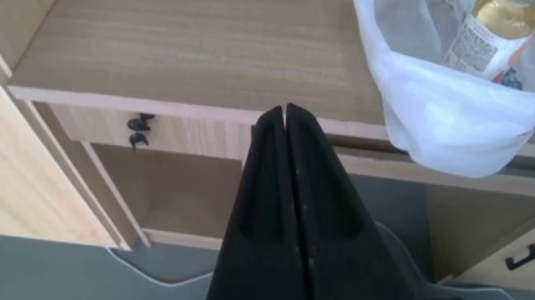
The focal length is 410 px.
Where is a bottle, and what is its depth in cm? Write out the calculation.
Location: (506, 18)
Edges: (476, 0), (530, 37)
Span in the image = √((530 − 476)² + (37 − 0)²) = 65 px
Physical span ≈ 6.5 cm
Distance from the camera = focal length × physical span / span in the image = 410 × 6.5 / 65 = 41.0 cm
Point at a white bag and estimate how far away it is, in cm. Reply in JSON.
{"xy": [461, 119], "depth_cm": 43.7}
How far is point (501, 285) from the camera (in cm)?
100.1
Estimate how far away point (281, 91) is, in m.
0.54
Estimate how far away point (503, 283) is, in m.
0.98
